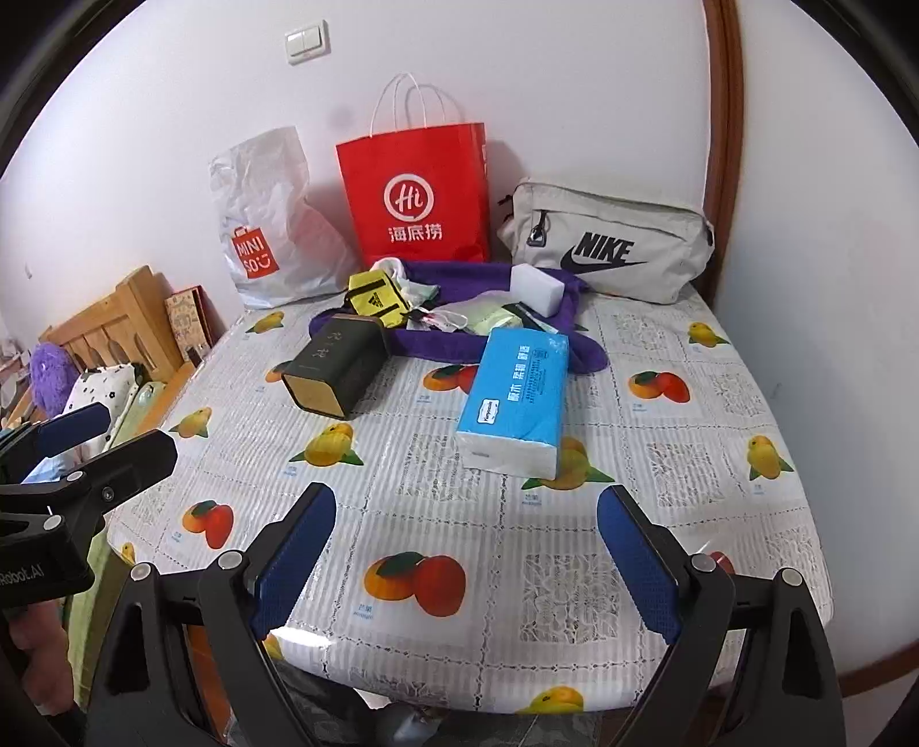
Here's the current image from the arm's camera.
Express the location of the blue tissue pack relative to the camera as a 3D vector in mm, with the axes being x right, y down, z forward. (35, 34, 289)
Give me the signed offset of the grey Nike pouch from the camera along each of the axes x right, y down, z forward, in mm. (261, -233, 478)
